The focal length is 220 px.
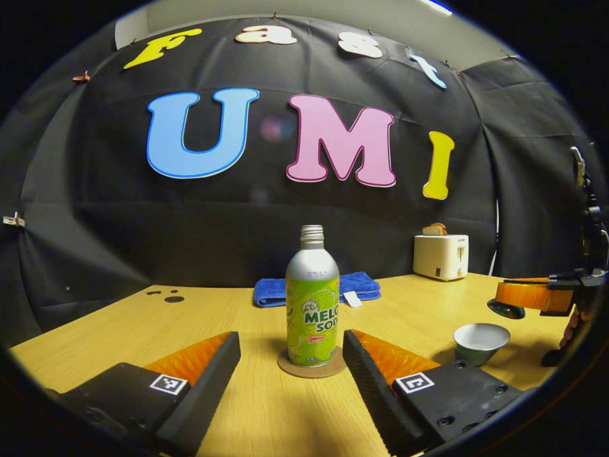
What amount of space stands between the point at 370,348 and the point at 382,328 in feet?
0.847

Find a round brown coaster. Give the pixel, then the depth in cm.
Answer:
[311, 372], 19.7 cm

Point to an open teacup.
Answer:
(482, 343)

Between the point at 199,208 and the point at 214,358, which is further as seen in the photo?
the point at 199,208

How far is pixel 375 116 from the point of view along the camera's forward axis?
58.1cm

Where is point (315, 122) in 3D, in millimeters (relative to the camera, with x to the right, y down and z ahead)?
(35, -339, 539)

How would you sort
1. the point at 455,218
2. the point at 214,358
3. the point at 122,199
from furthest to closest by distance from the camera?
the point at 455,218 > the point at 122,199 > the point at 214,358

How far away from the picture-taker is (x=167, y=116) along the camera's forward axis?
43.5cm

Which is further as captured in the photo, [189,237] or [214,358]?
[189,237]

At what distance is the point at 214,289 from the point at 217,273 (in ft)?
0.199

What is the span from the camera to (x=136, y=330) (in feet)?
0.815

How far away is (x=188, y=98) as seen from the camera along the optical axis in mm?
440

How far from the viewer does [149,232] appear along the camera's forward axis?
1.615 ft

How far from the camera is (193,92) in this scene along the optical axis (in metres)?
0.443

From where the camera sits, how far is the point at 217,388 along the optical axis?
0.249 ft

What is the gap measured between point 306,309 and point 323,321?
0.084 feet

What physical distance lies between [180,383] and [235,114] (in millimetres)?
617

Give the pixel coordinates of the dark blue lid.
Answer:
(506, 309)

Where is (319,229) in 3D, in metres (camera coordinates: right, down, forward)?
(0.016, 0.001, 0.235)

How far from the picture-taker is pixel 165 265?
517mm
